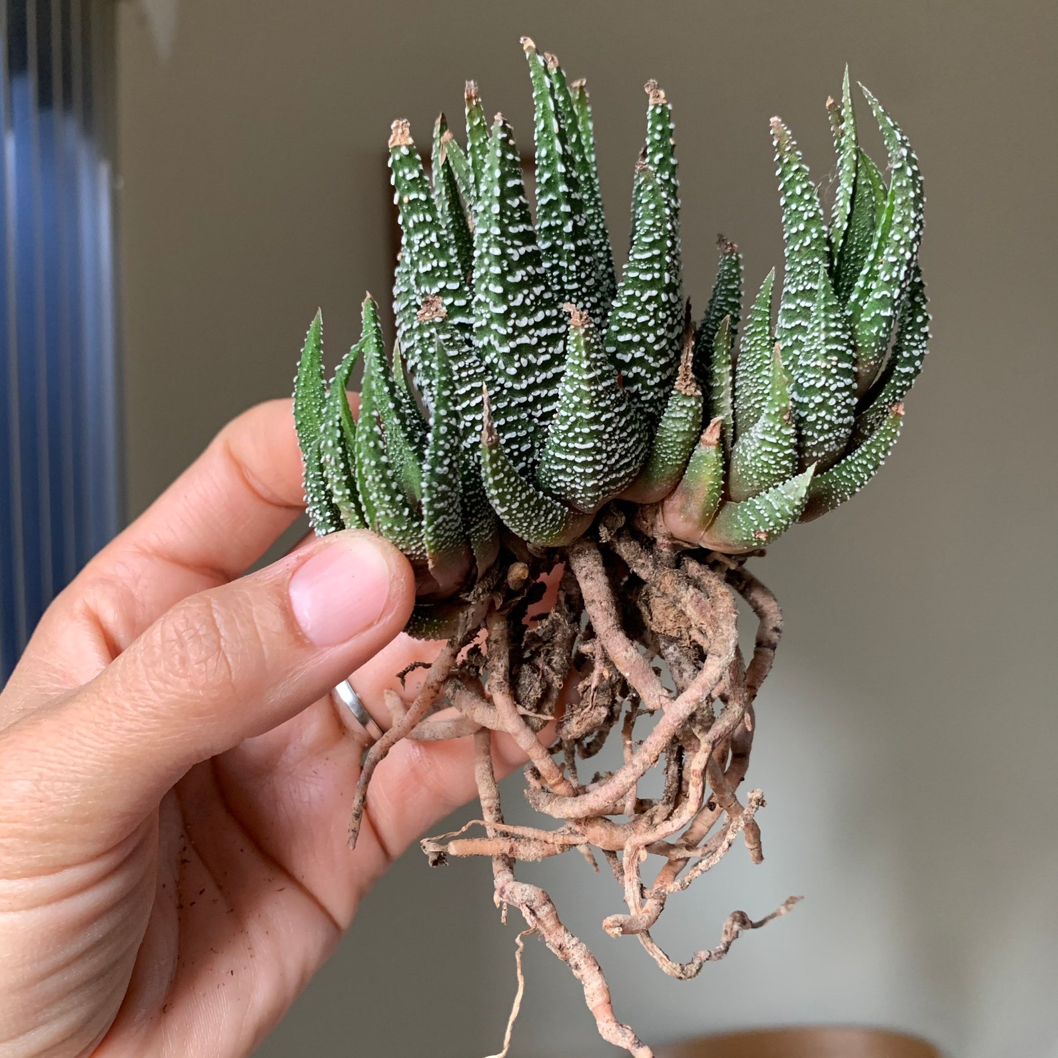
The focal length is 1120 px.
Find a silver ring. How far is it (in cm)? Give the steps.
Location: (356, 709)
Opposite edges: (338, 683), (378, 739)
Size in pixels = √((378 − 338)² + (739 − 683)²) = 69 px
Actual size ≈ 1.1 cm
Distance = focal length × actual size ÷ size in pixels = 1120 × 1.1 ÷ 69 = 17.9 cm
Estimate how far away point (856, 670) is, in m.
0.261
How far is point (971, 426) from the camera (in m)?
0.257
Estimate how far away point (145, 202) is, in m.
0.247
